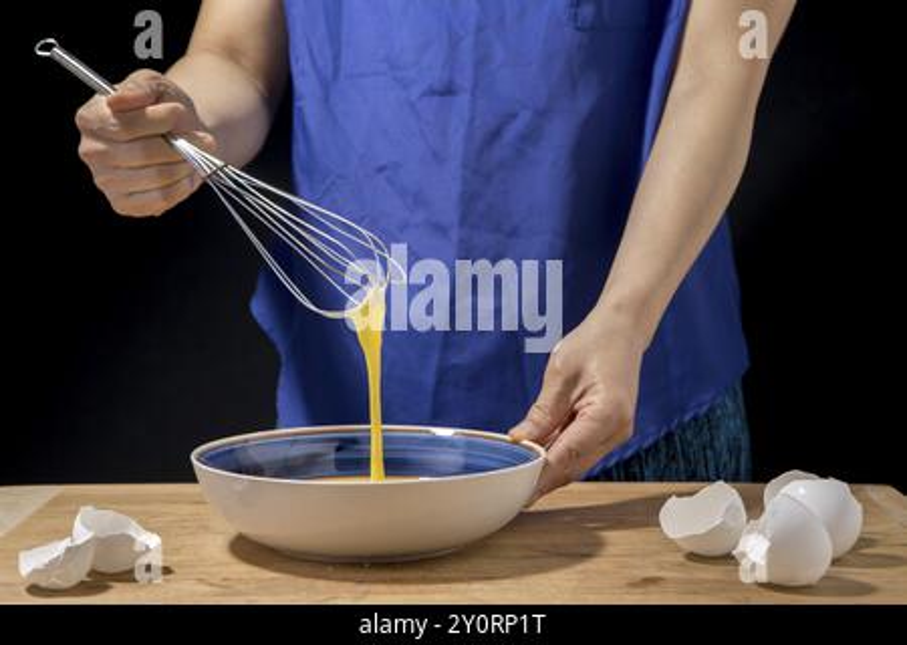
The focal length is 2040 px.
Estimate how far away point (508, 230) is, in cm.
143.8
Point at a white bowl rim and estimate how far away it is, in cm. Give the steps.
Location: (363, 428)
Edges: (190, 456), (545, 452)
Size in the image = sqrt((545 - 190)**2 + (456 - 452)**2) = 355 px
Real size ~ 21.7 cm
Distance from the camera = focal length * real size / size in the image = 2040 * 21.7 / 355 = 124.7 cm
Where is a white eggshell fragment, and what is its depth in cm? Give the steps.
Location: (785, 547)
Edges: (738, 561), (827, 533)
Size in the image = sqrt((827 - 738)**2 + (561 - 533)**2) = 93 px
Real size ~ 5.1 cm
Distance from the camera = focal length * real size / size in the image = 2040 * 5.1 / 93 = 111.9 cm
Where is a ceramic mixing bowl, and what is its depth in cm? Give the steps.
Location: (361, 510)
Edges: (204, 490), (531, 490)
Size in the image = 531 - 204 = 327 px
Real size ~ 18.1 cm
Distance from the camera = focal length * real size / size in the image = 2040 * 18.1 / 327 = 112.9 cm
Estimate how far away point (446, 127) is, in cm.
144.5
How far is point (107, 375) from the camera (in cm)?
184.8
